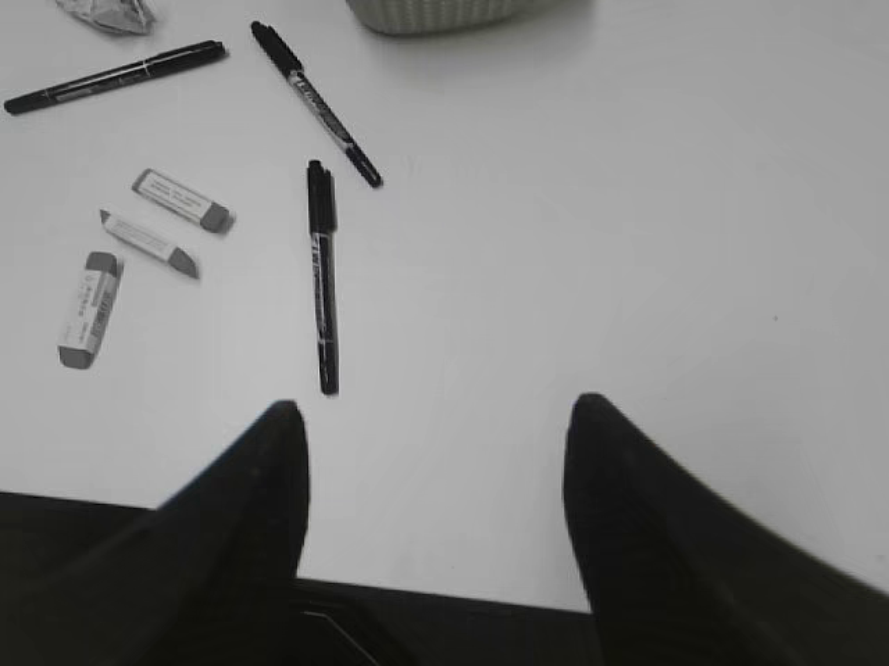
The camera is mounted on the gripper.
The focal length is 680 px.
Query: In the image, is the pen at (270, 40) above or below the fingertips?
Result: above
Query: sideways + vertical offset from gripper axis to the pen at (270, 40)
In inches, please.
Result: 4.0 in left / 1.8 in up
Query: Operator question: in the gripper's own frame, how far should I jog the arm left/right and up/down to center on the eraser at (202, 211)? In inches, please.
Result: 5.3 in left / 1.6 in down
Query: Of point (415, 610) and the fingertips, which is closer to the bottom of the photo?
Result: point (415, 610)
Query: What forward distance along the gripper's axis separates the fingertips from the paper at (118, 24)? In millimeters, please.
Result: 383 mm
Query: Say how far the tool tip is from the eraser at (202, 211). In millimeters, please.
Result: 322 mm
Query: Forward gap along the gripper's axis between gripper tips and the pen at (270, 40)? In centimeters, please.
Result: 37.2 cm
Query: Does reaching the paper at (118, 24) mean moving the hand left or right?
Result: left
